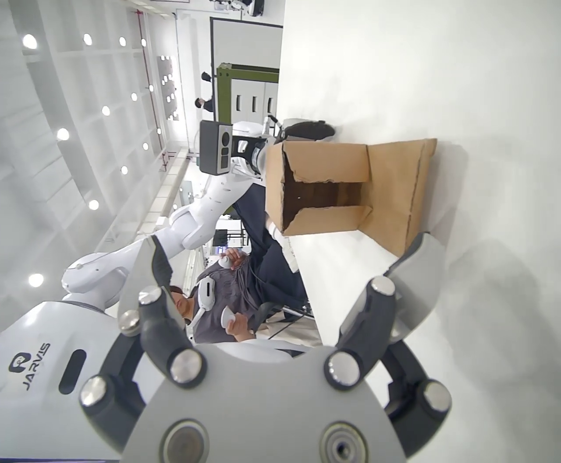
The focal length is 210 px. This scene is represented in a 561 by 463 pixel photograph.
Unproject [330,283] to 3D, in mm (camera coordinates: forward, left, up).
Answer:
(281, -78, -85)

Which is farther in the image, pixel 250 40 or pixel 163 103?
pixel 163 103

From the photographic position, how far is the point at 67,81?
13.251ft

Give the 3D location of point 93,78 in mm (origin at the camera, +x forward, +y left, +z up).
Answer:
(4672, 4381, 3491)

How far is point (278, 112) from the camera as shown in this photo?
521mm

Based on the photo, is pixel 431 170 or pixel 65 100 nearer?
pixel 431 170

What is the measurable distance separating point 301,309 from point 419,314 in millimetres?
850

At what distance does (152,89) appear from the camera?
6.680 metres

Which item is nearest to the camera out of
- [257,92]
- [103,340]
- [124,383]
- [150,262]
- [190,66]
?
[124,383]

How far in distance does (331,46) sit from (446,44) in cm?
18.0

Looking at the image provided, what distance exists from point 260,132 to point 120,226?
693.2cm

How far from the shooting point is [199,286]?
101.9 cm

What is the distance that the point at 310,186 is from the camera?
0.204 metres

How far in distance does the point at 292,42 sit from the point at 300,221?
1.314 ft

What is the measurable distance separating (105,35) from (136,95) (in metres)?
1.643

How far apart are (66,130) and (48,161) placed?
0.824 m

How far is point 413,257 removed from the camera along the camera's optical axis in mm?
80

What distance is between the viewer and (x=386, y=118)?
0.162 meters

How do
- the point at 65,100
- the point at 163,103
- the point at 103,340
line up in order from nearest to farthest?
the point at 103,340 → the point at 65,100 → the point at 163,103

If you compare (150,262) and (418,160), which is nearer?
(150,262)

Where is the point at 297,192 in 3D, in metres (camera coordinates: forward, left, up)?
(0.200, -0.022, 0.028)

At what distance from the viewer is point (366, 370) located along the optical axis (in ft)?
0.188

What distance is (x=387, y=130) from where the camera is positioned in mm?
162
